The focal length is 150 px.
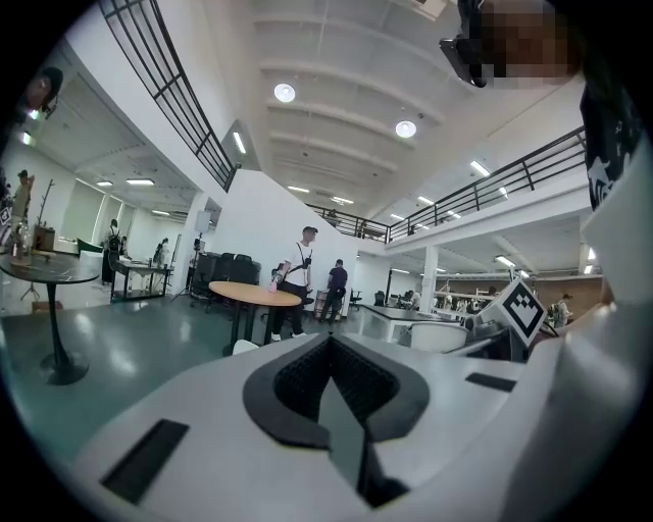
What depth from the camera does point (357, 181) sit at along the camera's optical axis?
692.1cm

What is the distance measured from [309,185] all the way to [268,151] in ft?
9.034

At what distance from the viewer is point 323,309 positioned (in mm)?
3368

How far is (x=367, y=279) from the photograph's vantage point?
6299 mm

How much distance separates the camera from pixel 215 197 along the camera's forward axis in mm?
3209

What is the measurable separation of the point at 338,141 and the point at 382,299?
6.545 m

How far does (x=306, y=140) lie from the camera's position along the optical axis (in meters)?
5.015

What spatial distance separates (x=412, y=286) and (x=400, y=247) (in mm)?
3595

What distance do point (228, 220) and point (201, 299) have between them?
2.091 metres

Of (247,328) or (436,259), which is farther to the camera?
(436,259)

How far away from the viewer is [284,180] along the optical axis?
7.589 meters

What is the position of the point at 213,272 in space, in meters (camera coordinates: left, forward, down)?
(2.343, 2.737, 0.276)

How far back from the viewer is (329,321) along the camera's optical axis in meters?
3.448

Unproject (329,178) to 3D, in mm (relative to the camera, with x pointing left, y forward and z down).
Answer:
(-59, 7021, -3946)

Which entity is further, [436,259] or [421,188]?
[421,188]

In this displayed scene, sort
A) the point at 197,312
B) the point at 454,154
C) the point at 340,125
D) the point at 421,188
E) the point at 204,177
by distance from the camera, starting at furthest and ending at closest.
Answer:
the point at 421,188
the point at 340,125
the point at 454,154
the point at 204,177
the point at 197,312

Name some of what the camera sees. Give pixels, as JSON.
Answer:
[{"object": "round wooden table", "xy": [255, 296]}, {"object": "cup", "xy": [439, 337]}]

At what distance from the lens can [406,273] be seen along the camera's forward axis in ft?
23.869
